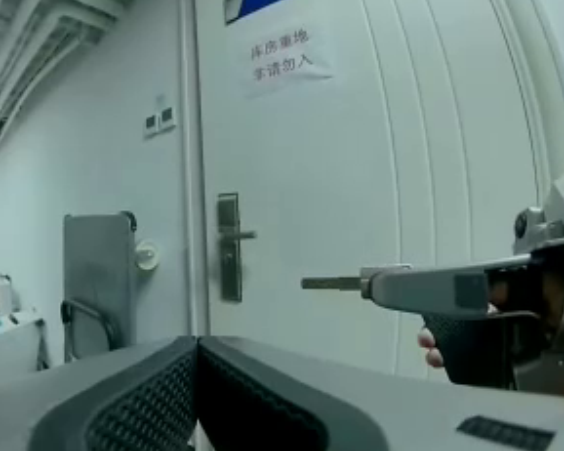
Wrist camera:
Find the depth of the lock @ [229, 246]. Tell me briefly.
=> Somewhere near 891 millimetres.
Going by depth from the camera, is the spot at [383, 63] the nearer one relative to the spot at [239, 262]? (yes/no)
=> yes
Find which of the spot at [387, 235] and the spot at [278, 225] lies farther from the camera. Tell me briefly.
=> The spot at [278, 225], it's more distant.
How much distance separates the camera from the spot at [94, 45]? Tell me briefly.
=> Close to 1353 millimetres.
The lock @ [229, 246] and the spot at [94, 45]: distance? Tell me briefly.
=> Around 1580 millimetres, point to point.
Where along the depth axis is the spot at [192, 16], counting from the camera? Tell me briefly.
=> Roughly 945 millimetres.
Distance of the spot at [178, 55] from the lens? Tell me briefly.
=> Estimated at 1017 millimetres.
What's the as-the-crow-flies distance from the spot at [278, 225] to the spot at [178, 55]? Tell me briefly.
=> I get 808 millimetres.
